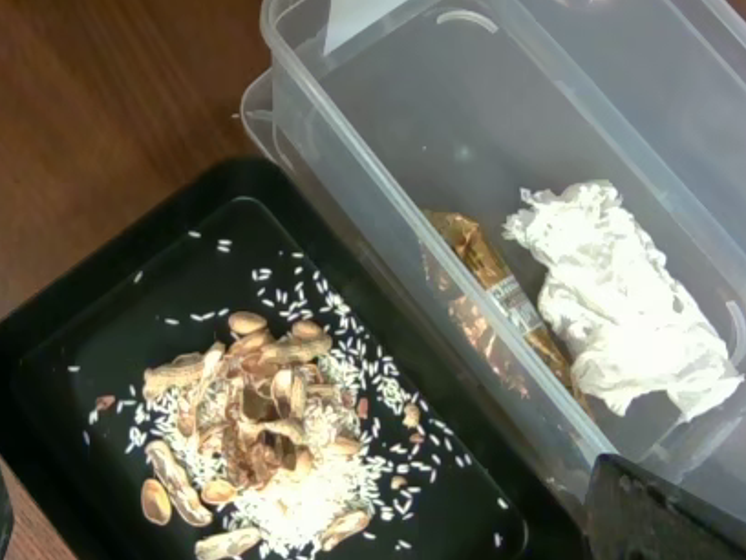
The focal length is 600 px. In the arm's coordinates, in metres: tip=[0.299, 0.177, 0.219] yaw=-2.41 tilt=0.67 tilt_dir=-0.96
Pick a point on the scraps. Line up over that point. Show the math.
Scraps: at (255, 429)
Where the gripper would land: (261, 433)
Gap right in the image ~ -0.003 m
Gap up in the image ~ 0.003 m
Image right, in the arm's axes = (cos(yaw), sin(yaw)) = (cos(-2.41), sin(-2.41)) = (-0.744, -0.668)
Image up, in the arm's axes = (-sin(yaw), cos(yaw)) = (0.668, -0.744)
Move = gap right * image right + gap up * image up = -0.003 * (-0.744, -0.668) + 0.003 * (0.668, -0.744) = (0.004, 0.000) m
New position = tip + move = (0.299, 0.177) + (0.004, 0.000) = (0.303, 0.177) m
Distance to move = sqrt(0.004**2 + 0.000**2) = 0.004 m
Lined up already (within 0.02 m)? 0.004 < 0.02, so yes
